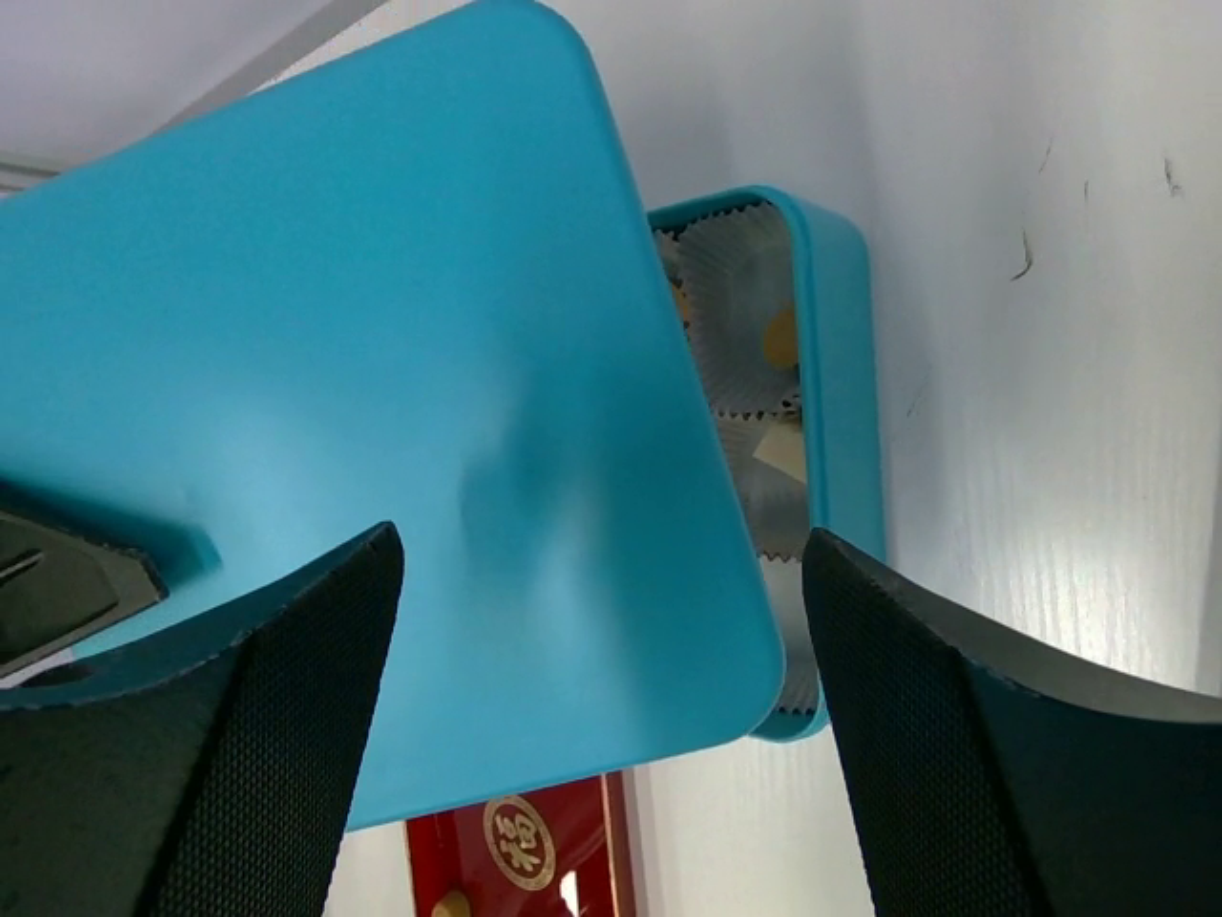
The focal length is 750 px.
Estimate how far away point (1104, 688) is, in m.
0.075
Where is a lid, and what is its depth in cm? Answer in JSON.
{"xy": [384, 383], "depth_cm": 17.4}
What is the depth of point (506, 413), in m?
0.172
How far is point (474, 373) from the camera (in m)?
0.171
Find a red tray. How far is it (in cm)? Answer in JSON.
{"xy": [516, 851], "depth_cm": 42.2}
